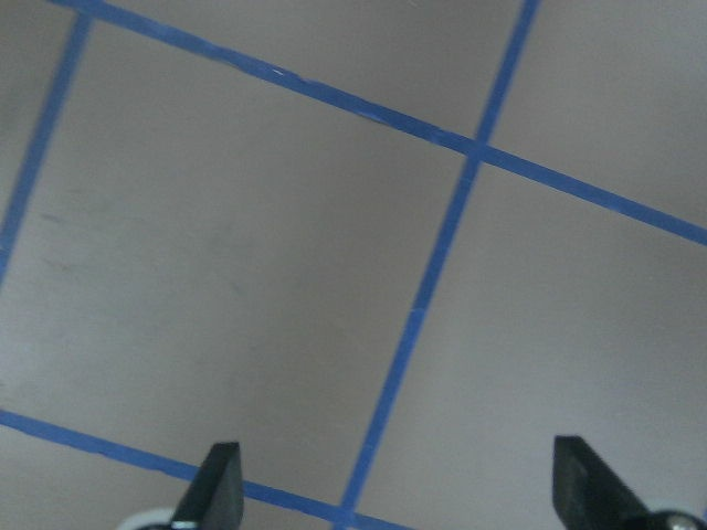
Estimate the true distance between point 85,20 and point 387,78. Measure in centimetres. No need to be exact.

17

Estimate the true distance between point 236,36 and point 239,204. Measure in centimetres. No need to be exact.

9

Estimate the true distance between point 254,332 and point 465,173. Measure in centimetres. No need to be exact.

16

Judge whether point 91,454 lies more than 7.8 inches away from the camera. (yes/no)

Yes

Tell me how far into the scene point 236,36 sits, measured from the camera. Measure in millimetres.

288

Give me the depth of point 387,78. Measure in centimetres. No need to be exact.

30

